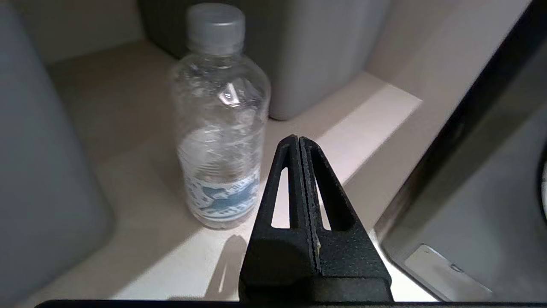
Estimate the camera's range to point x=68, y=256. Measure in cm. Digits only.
25.0

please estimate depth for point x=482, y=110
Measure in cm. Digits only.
42.8

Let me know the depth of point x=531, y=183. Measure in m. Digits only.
0.428

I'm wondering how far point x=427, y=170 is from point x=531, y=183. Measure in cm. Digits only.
15.1

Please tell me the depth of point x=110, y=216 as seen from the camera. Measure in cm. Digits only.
28.0

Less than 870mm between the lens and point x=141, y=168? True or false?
true

